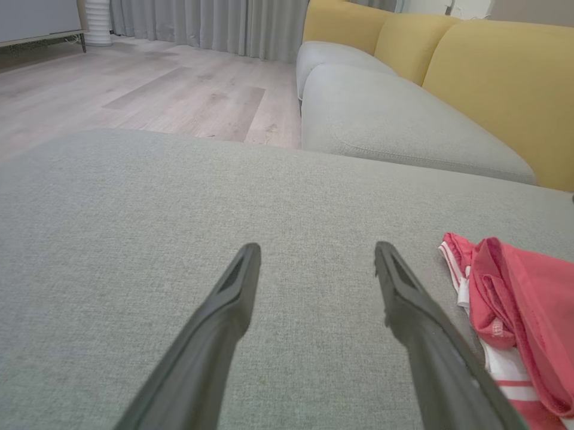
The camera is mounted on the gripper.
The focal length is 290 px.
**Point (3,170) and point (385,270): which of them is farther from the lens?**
point (3,170)

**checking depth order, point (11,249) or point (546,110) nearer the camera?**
point (11,249)

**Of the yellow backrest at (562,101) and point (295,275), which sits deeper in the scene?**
the yellow backrest at (562,101)

